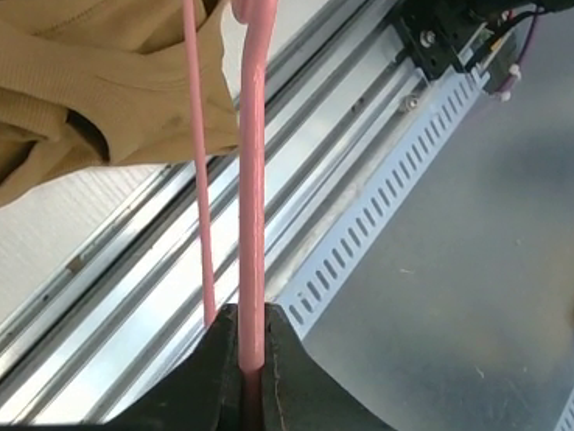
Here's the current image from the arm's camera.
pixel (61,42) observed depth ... 0.29 metres.
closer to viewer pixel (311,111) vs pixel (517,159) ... Pixel (311,111).
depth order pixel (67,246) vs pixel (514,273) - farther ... Pixel (514,273).
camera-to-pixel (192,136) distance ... 0.34 metres.
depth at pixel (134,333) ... 0.34 metres.
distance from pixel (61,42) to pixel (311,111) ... 0.19 metres.
